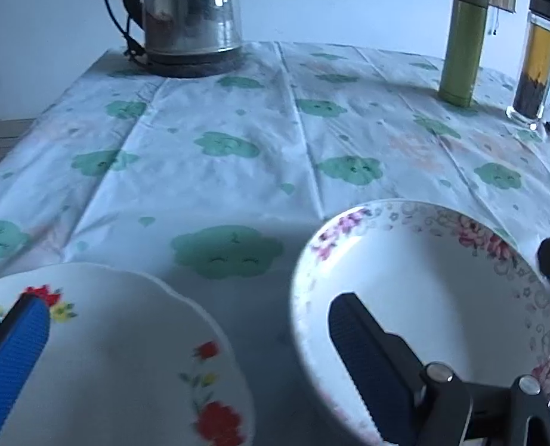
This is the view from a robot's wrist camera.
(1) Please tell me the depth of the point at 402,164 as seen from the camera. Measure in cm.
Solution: 35 centimetres
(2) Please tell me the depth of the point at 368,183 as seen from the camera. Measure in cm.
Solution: 32 centimetres
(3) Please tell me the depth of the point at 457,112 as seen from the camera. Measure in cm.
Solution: 49 centimetres
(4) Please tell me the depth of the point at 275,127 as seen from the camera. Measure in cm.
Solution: 38 centimetres
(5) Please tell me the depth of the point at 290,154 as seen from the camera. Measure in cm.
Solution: 34 centimetres
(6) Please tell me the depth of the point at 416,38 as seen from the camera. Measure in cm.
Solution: 170 centimetres
